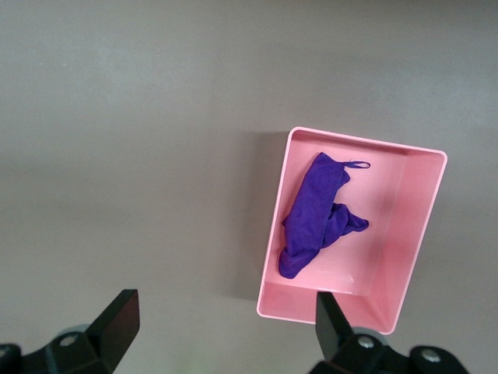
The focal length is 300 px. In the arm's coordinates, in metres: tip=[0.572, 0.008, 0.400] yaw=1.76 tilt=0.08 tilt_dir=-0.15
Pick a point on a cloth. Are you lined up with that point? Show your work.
Cloth: pixel (312, 217)
Spot straight below the gripper: (248, 178)
Offset right in the image ≈ 0.112 m
Offset up in the image ≈ -0.065 m
Image right, in the arm's axes = (cos(yaw), sin(yaw)) = (cos(1.76), sin(1.76)) = (-0.188, 0.982)
Image up, in the arm's axes = (-sin(yaw), cos(yaw)) = (-0.982, -0.188)
Move = offset right × image right + offset up × image up = 0.112 × (-0.188, 0.982) + (-0.065) × (-0.982, -0.188) = (0.043, 0.122) m
Goal = tip + move = (0.572, 0.008) + (0.043, 0.122) = (0.615, 0.130) m
Length of the move = √(0.043² + 0.122²) = 0.129 m
Lined up (within 0.02 m)? 0.129 ≥ 0.02, so no
